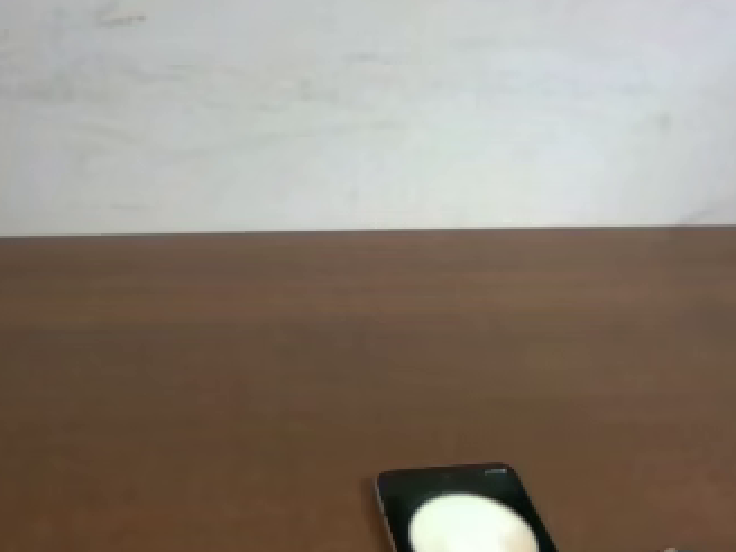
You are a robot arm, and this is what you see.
**Okay, pixel (425, 169) versus pixel (97, 407): which one's closer to the camera?**
Pixel (97, 407)

**the depth at pixel (564, 452)? Round it.**
39 cm

**At what distance from the camera does pixel (526, 382) appear? Round it.**
45 cm

**What's the spatial distance between pixel (97, 490) and pixel (564, 452)? Round it.**
24 cm

**depth of pixel (541, 88)
Round it.**
62 cm

**Guess how far pixel (582, 499) is from the lens. Round it.**
36 cm

**What's the camera's distance to pixel (97, 490)? Round it.**
33 cm

**How far is pixel (526, 382) away from pixel (97, 407)? Round it.**
25 cm

